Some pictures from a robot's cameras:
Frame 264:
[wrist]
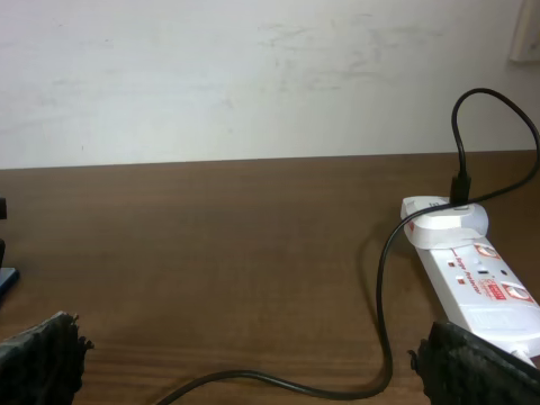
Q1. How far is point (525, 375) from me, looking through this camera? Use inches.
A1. 2.6 inches.

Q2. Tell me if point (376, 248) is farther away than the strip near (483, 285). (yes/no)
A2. Yes.

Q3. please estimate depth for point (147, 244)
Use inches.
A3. 16.6 inches.

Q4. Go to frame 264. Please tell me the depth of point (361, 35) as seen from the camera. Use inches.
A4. 20.9 inches.

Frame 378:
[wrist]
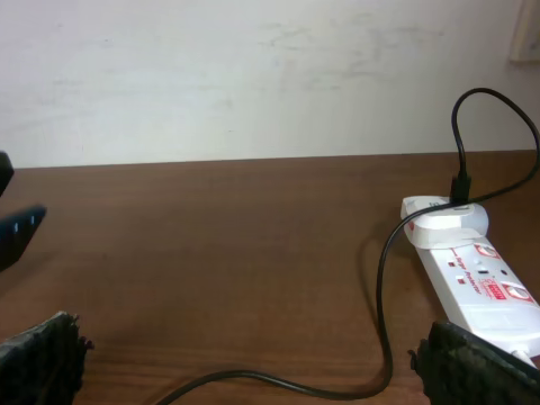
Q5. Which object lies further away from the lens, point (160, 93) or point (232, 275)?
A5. Point (160, 93).

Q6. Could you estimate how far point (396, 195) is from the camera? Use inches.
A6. 19.6 inches.

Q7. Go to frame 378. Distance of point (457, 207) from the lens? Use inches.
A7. 13.7 inches.

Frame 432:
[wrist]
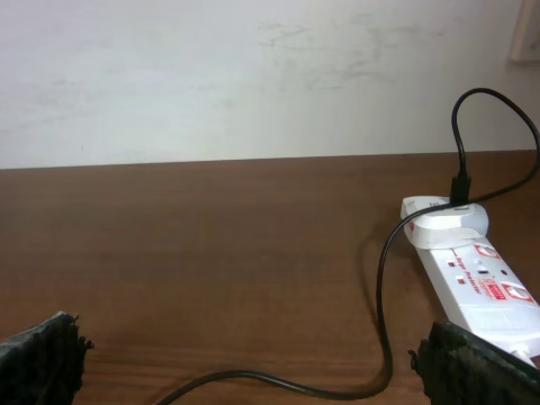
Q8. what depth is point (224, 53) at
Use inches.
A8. 21.5 inches.

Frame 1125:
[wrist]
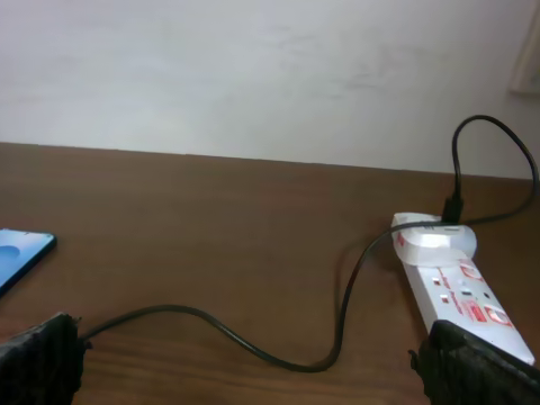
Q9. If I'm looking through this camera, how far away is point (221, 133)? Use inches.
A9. 24.0 inches.

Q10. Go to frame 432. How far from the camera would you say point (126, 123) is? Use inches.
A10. 23.7 inches.

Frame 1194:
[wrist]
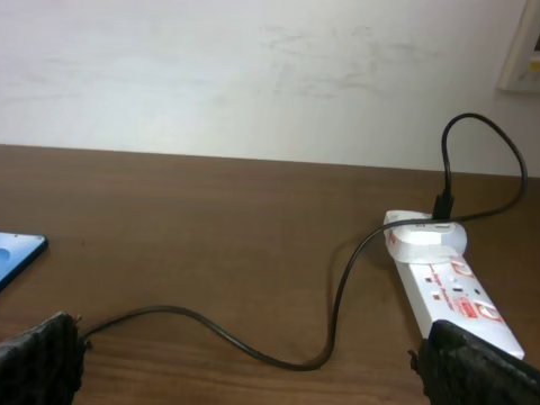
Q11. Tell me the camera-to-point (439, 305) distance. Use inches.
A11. 12.2 inches.

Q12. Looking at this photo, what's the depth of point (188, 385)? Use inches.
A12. 10.2 inches.

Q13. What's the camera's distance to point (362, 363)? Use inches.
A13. 11.3 inches.

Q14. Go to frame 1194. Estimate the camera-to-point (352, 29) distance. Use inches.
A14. 20.8 inches.

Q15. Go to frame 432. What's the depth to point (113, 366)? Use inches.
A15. 11.0 inches.

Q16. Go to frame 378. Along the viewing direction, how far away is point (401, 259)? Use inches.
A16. 15.0 inches.

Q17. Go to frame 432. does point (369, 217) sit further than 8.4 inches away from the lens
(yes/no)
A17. Yes.

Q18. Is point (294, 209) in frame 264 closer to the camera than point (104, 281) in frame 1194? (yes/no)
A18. No.

